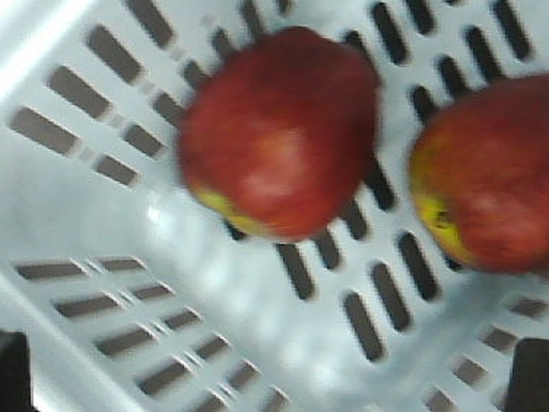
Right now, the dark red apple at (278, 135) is 14.9 centimeters from the gripper tips.
